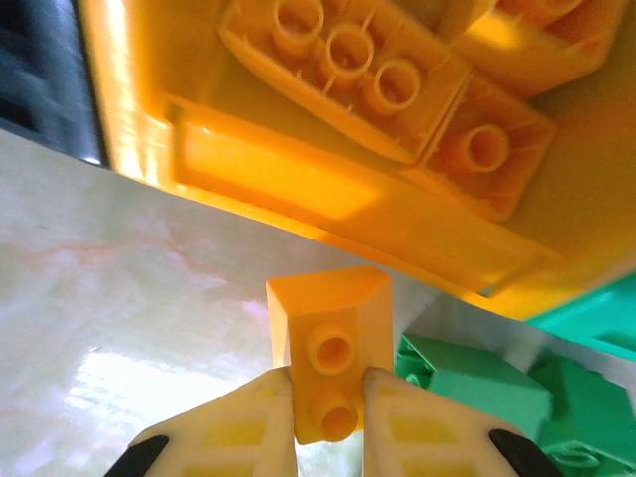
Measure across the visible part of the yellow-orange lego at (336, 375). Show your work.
True span ≈ 4.2 cm
Opposite edges: (327, 271), (342, 438)
Span in the image = √((342 − 327)² + (438 − 271)²) = 168 px
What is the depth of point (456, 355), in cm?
13.2
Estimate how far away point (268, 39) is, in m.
0.102
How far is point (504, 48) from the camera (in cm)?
10.2
